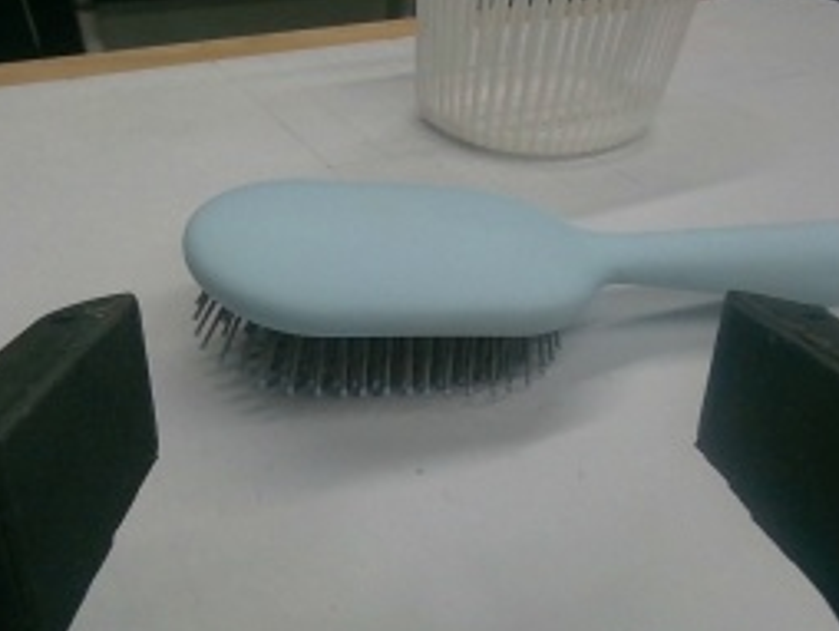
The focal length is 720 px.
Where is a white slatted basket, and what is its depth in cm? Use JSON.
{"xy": [546, 57], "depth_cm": 30.5}
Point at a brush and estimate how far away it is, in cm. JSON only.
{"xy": [391, 289], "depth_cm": 18.4}
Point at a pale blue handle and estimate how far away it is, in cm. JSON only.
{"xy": [807, 262], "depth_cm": 23.5}
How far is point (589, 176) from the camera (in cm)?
33.0
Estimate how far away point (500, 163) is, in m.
0.34
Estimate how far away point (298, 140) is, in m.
0.34
